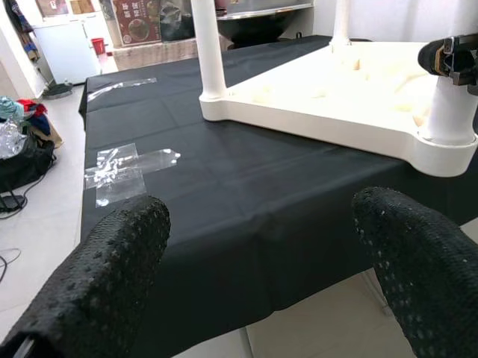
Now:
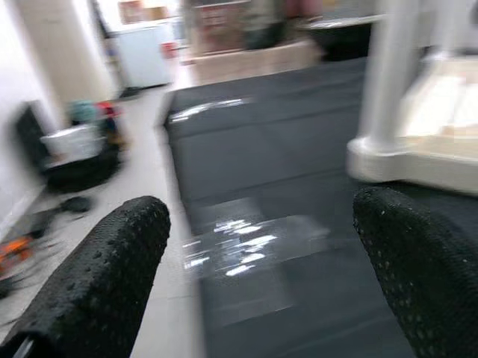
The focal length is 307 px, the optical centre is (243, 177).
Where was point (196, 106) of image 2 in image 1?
[105, 87]
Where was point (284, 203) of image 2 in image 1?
[156, 143]
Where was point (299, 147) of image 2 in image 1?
[179, 110]
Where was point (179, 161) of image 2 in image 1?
[86, 127]
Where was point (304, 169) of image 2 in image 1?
[177, 123]
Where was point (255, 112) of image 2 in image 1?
[154, 90]
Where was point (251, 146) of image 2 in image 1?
[144, 113]
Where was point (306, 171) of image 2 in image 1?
[178, 124]
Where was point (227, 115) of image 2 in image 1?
[131, 93]
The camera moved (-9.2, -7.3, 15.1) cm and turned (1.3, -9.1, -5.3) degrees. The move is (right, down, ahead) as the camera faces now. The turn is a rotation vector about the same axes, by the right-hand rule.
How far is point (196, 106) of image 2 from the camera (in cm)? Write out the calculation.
Same point in image 1: (105, 87)
Lens distortion: small
With the camera's turn undone = (105, 87) rotated by (-1.3, 9.1, 5.3) degrees = (169, 90)
Shift in x = 169 − 196 = -27 px
Pixels from centre = 169 − 243 = -74 px
Depth = (focal length × move right − pixels from centre × move ahead) ÷ shift = (307 × (-9.2) − (-74) × 15.1) ÷ (-27) = (-2824.4 − (-1117.4)) ÷ (-27) = -1707 ÷ (-27) = 63.2 cm
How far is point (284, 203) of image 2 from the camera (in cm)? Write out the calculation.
Same point in image 1: (156, 143)
Lens distortion: small
With the camera's turn undone = (156, 143) rotated by (-1.3, 9.1, 5.3) degrees = (210, 146)
Shift in x = 210 − 284 = -74 px
Pixels from centre = 210 − 243 = -33 px
Depth = (focal length × move right − pixels from centre × move ahead) ÷ shift = (307 × (-9.2) − (-33) × 15.1) ÷ (-74) = (-2824.4 − (-498.3)) ÷ (-74) = -2326.1 ÷ (-74) = 31.4 cm
